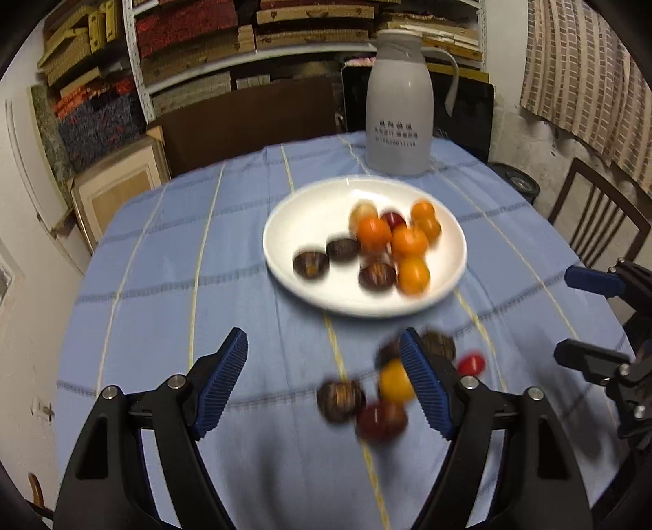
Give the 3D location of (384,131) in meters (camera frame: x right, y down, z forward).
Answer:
(0.114, -0.252, 0.407)

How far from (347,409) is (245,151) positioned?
3.826ft

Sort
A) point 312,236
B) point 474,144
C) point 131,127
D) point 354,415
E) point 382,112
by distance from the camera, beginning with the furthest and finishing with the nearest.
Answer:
point 474,144
point 131,127
point 382,112
point 312,236
point 354,415

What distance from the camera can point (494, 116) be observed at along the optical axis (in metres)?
1.097

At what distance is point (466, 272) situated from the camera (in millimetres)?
285

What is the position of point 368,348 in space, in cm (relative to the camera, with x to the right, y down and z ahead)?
(4.5, 7.9, 23.5)

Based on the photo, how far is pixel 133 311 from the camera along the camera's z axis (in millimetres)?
280

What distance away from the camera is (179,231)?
39.5cm

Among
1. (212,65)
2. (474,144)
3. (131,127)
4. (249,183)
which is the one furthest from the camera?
(474,144)

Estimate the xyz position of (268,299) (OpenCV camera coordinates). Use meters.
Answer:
(-0.063, 0.037, 0.283)

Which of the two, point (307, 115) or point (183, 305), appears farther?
point (307, 115)

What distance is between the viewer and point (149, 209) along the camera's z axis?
18.50 inches

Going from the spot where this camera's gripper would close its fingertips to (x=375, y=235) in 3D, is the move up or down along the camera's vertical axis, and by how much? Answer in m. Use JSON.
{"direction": "up", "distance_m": 0.072}

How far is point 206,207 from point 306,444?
0.430 m

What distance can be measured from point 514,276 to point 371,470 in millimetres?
298

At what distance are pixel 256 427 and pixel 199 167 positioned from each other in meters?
1.176

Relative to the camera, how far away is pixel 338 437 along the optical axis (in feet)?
0.586

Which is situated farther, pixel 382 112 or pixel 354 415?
pixel 382 112

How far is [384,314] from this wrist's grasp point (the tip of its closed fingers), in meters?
0.107

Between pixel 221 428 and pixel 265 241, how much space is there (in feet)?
0.697

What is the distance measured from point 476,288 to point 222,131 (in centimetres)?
115.4

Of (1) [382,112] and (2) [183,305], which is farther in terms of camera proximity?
(1) [382,112]

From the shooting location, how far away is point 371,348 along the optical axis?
235 mm

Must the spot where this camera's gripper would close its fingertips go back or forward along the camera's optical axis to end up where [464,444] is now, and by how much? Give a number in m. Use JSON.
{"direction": "back", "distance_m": 0.084}

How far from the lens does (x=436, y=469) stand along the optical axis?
145 millimetres

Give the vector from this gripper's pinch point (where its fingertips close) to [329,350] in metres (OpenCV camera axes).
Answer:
(0.007, 0.046, 0.106)

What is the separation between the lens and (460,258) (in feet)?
0.862
